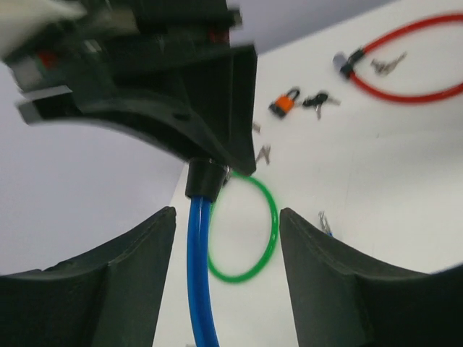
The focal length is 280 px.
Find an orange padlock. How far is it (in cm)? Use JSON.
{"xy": [285, 103], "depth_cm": 59.6}
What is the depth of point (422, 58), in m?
0.454
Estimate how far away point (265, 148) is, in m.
0.594
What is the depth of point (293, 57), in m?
0.678
